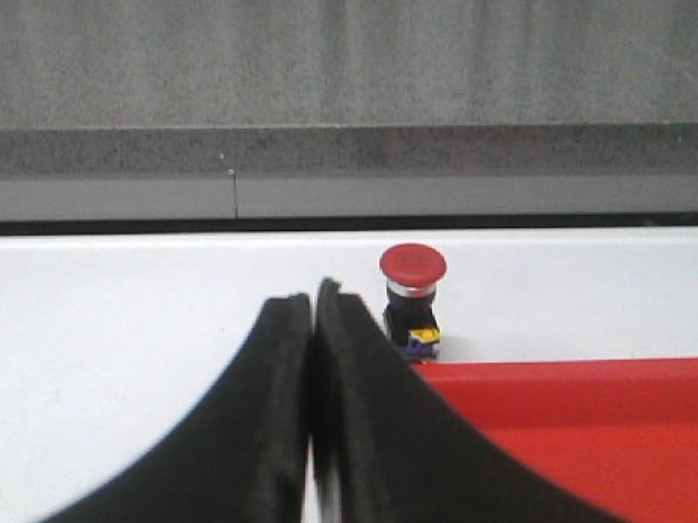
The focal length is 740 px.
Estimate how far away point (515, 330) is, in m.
0.49
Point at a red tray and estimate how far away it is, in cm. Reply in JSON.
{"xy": [674, 443], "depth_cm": 40.5}
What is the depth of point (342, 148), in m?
0.56
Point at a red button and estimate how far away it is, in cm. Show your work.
Pixel: (411, 265)
Edges: (379, 265), (446, 265)
Size in the image = 446 - 379 = 67 px
Actual size ≈ 3.8 cm
Depth = focal length · actual size / size in the image = 740 · 3.8 / 67 = 42.0 cm
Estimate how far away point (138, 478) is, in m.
0.07
